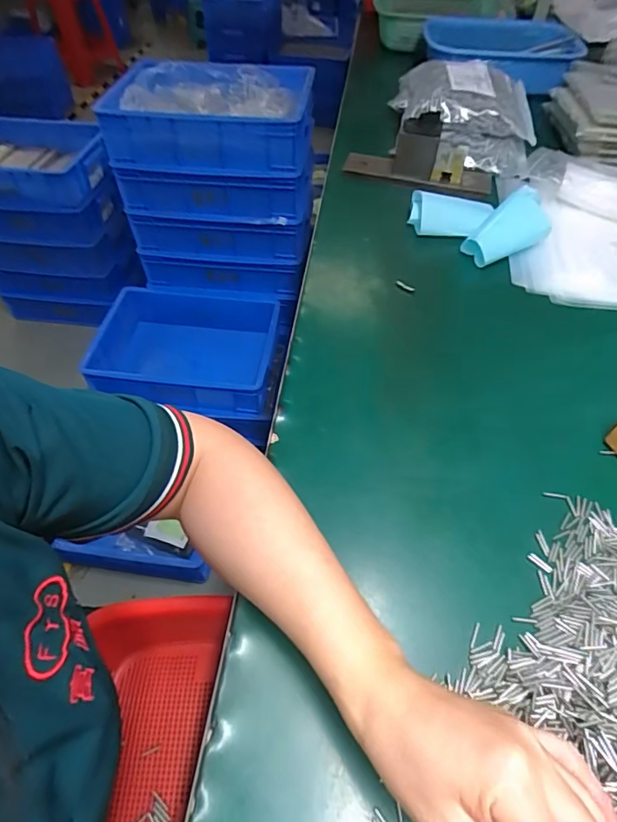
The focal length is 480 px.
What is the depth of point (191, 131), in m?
0.99
